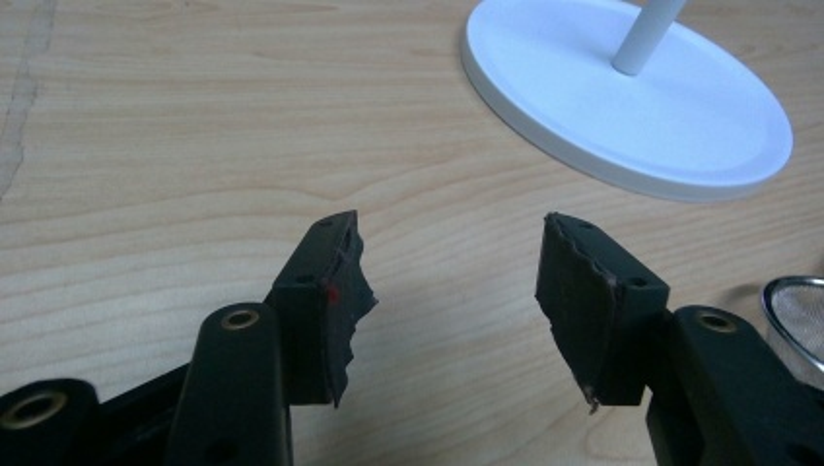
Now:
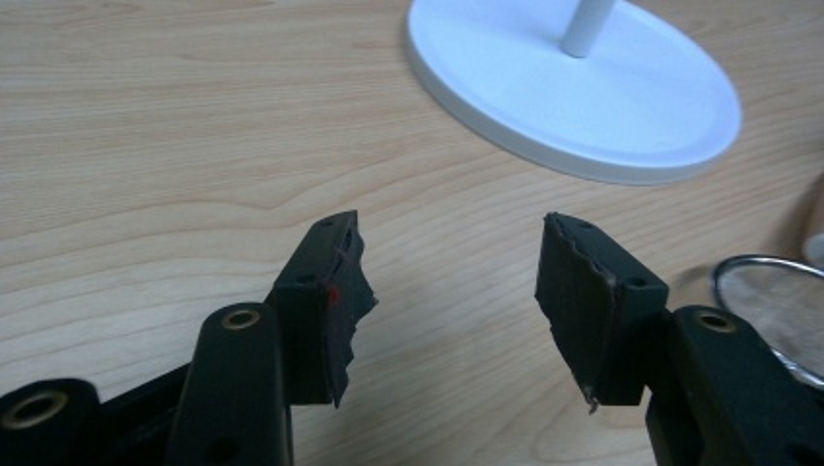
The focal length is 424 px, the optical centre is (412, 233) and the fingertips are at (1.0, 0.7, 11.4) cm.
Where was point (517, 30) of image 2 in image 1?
[571, 45]
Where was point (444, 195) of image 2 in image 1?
[497, 198]
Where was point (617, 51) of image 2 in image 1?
[668, 71]
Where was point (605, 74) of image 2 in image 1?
[655, 93]
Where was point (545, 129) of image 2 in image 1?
[596, 141]
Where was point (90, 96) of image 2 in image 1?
[173, 86]
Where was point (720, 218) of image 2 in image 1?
[769, 239]
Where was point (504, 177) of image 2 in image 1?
[555, 186]
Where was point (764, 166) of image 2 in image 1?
[814, 192]
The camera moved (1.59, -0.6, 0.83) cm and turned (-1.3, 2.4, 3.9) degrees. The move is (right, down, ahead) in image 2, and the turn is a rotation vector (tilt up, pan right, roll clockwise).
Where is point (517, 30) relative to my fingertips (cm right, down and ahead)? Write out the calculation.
In image 1: (571, 45)
Lens distortion: small
Corrected for the turn = (571, 45) rotated by (1.3, -2.4, -3.9) degrees = (539, 26)
Disparity in x = 539 − 517 = 22 px
Pixels from centre = 539 − 412 = 127 px
Depth = (focal length × move right − pixels from centre × move ahead) / disparity = (424 × 1.59 − 127 × 0.83) / 22 = (674.16 − 105.41) / 22 = 568.75 / 22 = 25.9 cm
Right of the camera ≈ 6.5 cm
Down from the camera ≈ -12.6 cm
From the fingertips = (right, down, depth) − fingertips = (6.5, -12.6, 25.9) − (1.0, 0.7, 11.4) = (5.5, -13.3, 14.5) cm
Between the fingers? no
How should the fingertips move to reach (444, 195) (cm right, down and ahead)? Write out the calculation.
In image 1: (497, 198)
Lens distortion: small
Corrected for the turn = (497, 198) rotated by (1.3, -2.4, -3.9) degrees = (476, 184)
Disparity in x = 476 − 444 = 32 px
Pixels from centre = 476 − 412 = 64 px
Depth = (focal length × move right − pixels from centre × move ahead) / disparity = (424 × 1.59 − 64 × 0.83) / 32 = (674.16 − 53.12) / 32 = 621.04 / 32 = 19.4 cm
Right of the camera = (x − centre x) × depth / focal length = (444 − 412) × 19.4 / 424 = 1.5 cm
Down from the camera = (y − centre y) × depth / focal length = (195 − 233) × 19.4 / 424 = -1.7 cm
From the fingertips = (right, down, depth) − fingertips = (1.5, -1.7, 19.4) − (1.0, 0.7, 11.4) = (0.5, -2.4, 8.0) cm
Between the fingers? no
